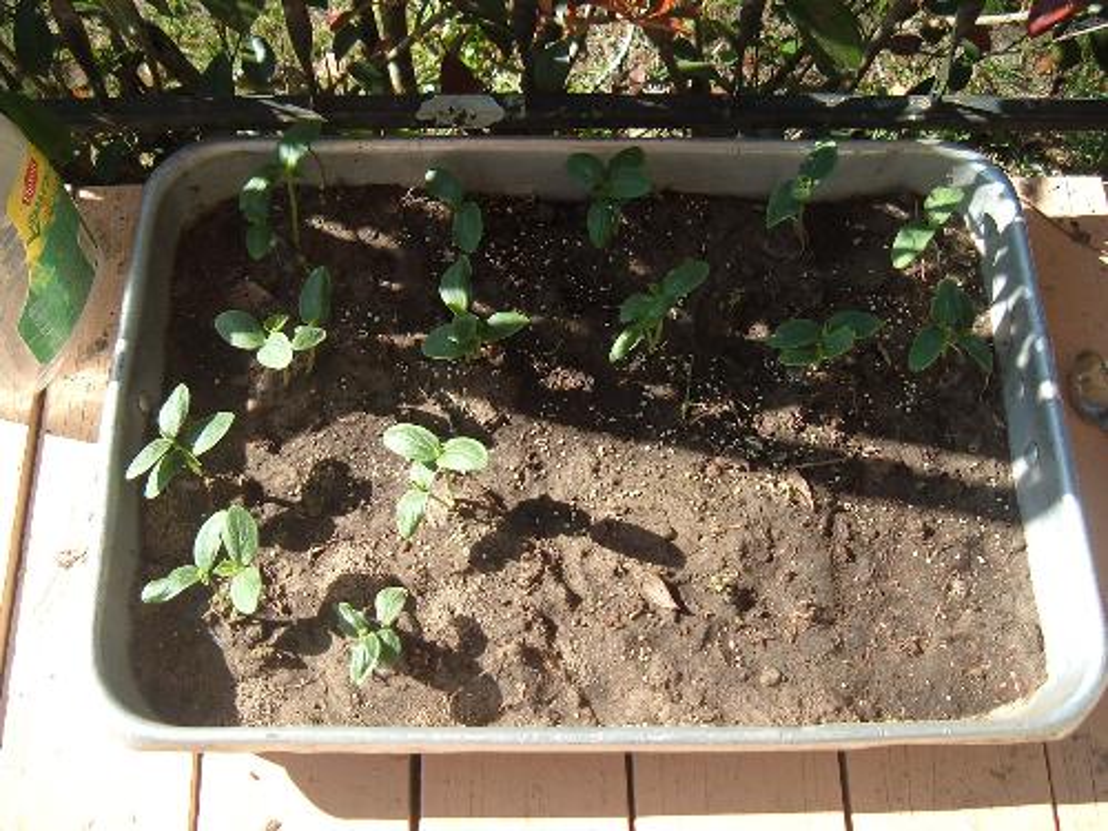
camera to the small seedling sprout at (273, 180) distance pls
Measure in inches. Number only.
37.8
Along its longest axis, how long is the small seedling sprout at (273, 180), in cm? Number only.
7.3
